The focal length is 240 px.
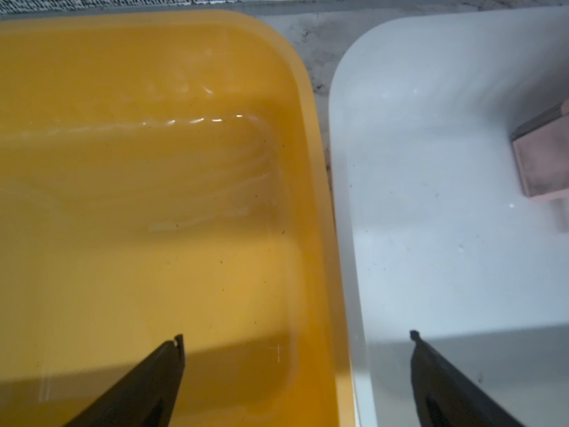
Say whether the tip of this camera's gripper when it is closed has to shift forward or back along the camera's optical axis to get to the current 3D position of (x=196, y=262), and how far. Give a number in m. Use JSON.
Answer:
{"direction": "forward", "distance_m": 0.082}

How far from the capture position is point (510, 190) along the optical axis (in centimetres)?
17.7

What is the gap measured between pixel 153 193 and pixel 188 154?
37 millimetres

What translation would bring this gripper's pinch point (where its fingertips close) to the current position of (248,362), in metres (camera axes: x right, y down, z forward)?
(-0.028, 0.048, 0.075)

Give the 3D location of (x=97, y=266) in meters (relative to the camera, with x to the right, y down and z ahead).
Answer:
(-0.134, 0.036, 0.173)

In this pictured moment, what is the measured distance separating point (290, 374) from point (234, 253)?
3.57 inches

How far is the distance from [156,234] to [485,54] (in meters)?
0.256

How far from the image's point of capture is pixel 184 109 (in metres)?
0.178

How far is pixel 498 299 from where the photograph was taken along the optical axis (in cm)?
17.0

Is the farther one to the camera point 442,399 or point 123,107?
point 123,107

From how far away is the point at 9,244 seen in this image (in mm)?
171

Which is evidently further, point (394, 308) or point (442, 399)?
point (394, 308)

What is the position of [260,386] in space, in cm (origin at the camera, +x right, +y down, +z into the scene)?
(-1.7, 11.5, 16.8)

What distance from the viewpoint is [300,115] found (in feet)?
0.406

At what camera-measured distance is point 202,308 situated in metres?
0.173

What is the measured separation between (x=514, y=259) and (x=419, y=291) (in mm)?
76

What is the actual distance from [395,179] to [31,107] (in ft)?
0.852

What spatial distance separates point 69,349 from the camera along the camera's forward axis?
16.7cm

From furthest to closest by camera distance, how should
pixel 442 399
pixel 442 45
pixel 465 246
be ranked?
1. pixel 465 246
2. pixel 442 45
3. pixel 442 399

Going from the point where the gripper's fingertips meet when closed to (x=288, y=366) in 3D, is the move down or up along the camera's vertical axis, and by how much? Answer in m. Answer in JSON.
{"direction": "down", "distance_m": 0.051}

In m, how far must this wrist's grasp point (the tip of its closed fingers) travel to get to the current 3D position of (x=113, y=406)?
0.057

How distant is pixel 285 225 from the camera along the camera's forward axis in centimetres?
18.0

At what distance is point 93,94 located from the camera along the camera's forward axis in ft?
0.541

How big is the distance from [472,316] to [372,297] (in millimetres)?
75

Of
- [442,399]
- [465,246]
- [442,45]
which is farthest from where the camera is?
[465,246]

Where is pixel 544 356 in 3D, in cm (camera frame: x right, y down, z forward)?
(19.2, 9.8, 16.8)
